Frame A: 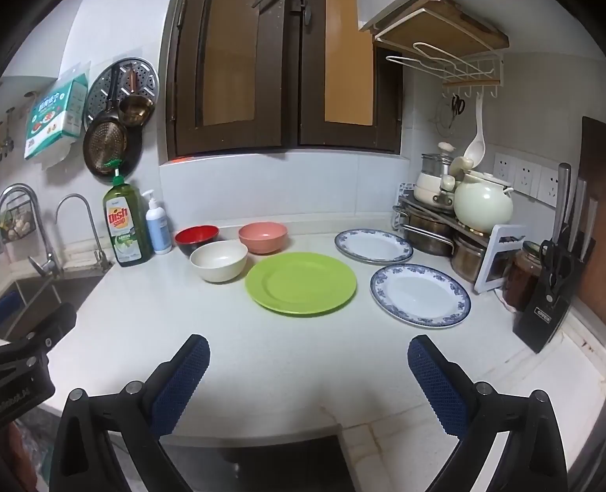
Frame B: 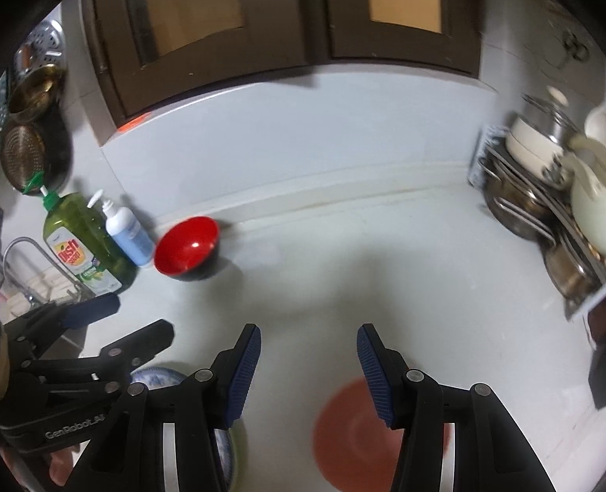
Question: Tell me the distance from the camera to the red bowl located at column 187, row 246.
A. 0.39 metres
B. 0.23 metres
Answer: A

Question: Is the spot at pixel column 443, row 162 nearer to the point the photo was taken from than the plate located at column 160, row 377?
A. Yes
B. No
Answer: B

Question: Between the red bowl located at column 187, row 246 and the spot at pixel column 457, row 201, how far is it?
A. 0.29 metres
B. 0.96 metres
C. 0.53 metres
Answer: C

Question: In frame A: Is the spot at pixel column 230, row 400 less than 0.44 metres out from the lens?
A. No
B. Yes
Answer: B

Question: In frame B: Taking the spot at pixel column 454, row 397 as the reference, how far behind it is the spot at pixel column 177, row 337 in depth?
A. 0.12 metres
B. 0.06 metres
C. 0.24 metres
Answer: C

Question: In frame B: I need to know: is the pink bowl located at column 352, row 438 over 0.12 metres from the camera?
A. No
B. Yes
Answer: B

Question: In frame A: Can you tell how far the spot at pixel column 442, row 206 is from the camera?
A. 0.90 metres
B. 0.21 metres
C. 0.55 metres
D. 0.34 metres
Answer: C

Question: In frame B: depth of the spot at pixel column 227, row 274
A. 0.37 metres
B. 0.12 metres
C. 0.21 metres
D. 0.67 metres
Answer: A

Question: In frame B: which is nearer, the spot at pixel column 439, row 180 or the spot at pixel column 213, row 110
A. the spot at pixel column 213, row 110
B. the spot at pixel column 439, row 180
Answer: A

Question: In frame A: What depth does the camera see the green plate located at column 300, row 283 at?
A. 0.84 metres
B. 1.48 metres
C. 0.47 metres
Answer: C

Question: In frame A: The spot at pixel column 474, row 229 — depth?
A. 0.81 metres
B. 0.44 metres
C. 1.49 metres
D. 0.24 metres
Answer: B

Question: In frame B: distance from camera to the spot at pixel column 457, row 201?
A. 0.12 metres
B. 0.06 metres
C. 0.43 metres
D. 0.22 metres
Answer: C

